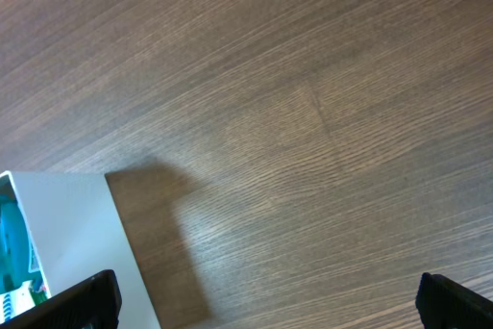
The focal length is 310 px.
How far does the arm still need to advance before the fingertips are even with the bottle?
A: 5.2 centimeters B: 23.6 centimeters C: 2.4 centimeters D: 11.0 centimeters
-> D: 11.0 centimeters
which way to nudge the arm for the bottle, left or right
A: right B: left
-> B: left
